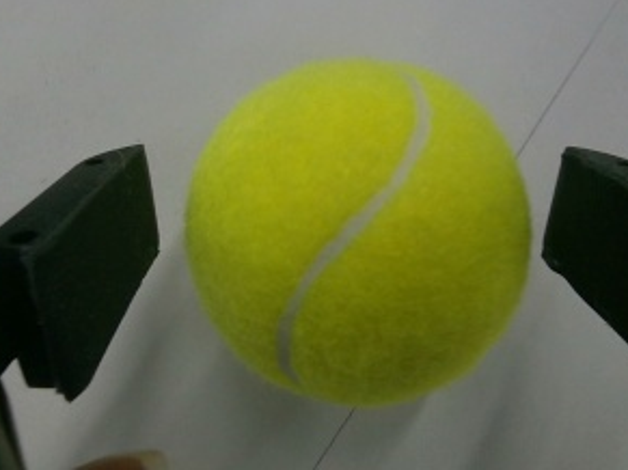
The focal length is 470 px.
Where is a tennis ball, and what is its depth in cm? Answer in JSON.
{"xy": [357, 231], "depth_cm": 6.4}
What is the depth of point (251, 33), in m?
0.135
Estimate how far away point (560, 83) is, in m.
0.144
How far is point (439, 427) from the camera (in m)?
0.121
